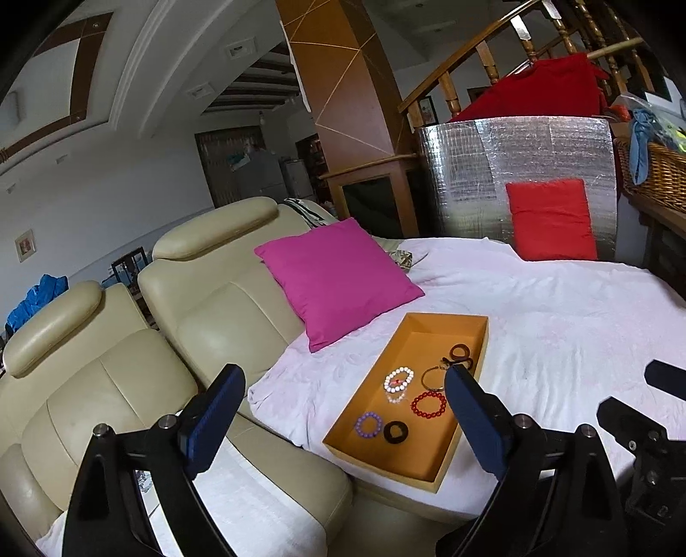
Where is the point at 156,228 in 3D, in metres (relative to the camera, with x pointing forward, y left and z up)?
(3.242, 2.874, 1.017)

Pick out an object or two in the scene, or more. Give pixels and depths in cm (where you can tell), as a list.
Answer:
- orange tray (429, 339): 58.2 cm
- gold bangle (433, 377)
- black hair tie (395, 432)
- red bead bracelet (429, 403)
- wicker basket (656, 175)
- white bead bracelet (399, 379)

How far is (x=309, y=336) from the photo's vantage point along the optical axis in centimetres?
70.8

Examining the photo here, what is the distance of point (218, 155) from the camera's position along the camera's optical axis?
394.2 cm

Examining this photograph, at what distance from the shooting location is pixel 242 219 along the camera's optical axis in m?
0.868

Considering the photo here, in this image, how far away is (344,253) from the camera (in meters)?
0.790

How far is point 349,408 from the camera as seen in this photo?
432 millimetres

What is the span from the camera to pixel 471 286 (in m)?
0.765

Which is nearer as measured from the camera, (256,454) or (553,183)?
(256,454)

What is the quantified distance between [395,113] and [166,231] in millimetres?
3823

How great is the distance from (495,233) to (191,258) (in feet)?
4.347

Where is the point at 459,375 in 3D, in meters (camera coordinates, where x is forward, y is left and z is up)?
(0.100, -0.050, -0.035)

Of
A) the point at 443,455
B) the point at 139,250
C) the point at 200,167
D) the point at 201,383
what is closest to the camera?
the point at 443,455

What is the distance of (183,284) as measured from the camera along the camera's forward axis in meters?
0.709

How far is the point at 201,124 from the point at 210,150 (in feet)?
1.881

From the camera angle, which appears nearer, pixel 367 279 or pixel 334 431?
pixel 334 431

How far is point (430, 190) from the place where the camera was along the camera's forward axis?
122.3 centimetres

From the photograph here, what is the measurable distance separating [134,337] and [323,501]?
0.721 metres
